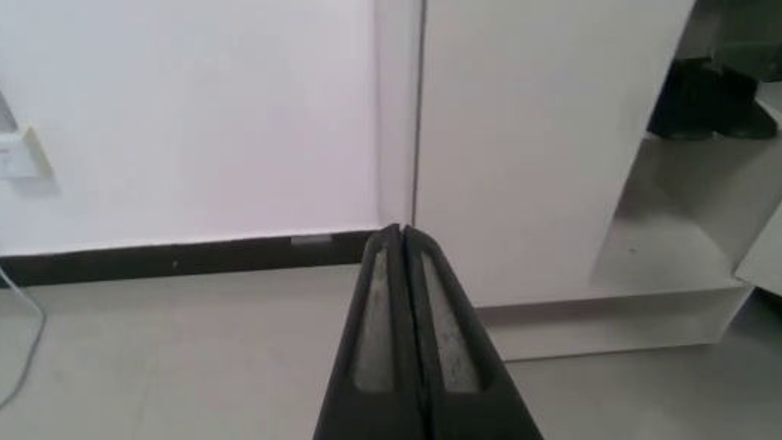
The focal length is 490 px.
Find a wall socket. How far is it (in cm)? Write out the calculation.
Location: (12, 152)
Endpoints: (9, 132), (16, 180)
Span in pixels = √((16 − 9)² + (180 − 132)²) = 49 px
Real span ≈ 6.3 cm
Distance = focal length × real span / span in pixels = 490 × 6.3 / 49 = 63.0 cm
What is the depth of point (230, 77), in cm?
61.4
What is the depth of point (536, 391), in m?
0.631
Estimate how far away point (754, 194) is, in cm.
55.2
